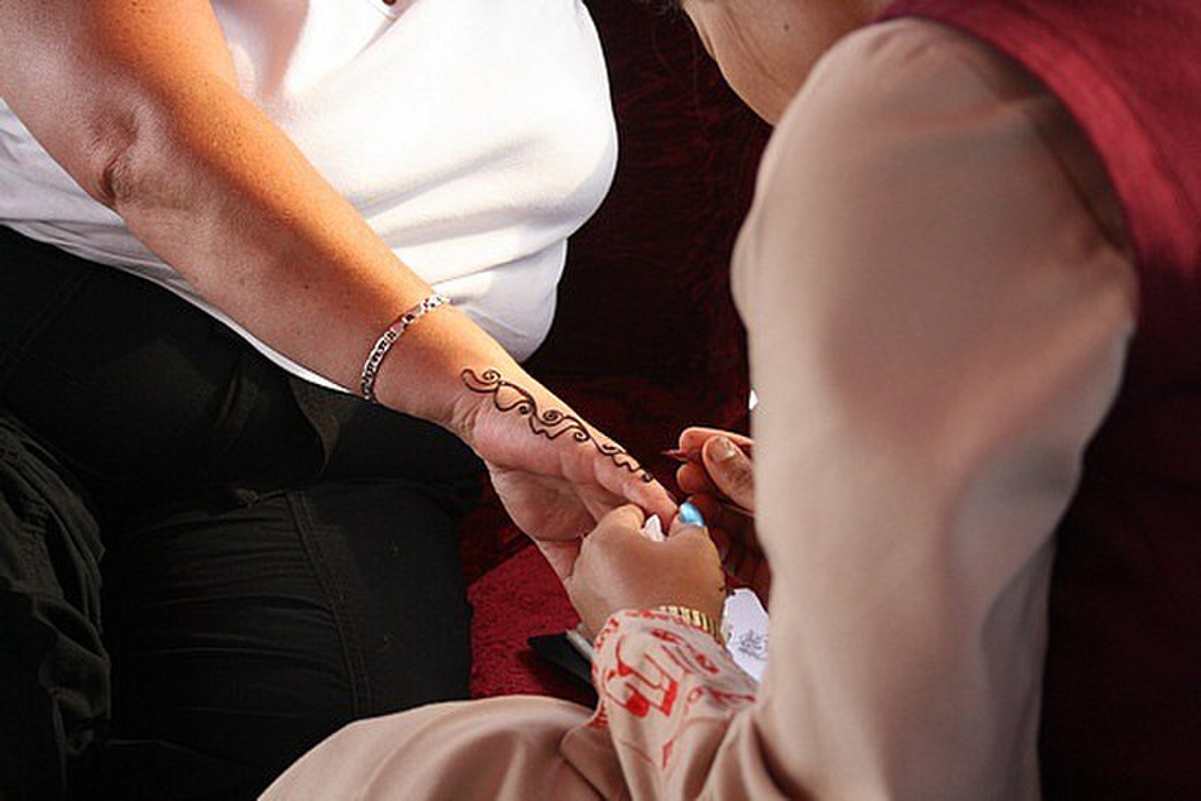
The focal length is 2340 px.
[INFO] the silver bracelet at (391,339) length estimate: 63 mm
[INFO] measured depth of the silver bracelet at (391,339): 1184 mm
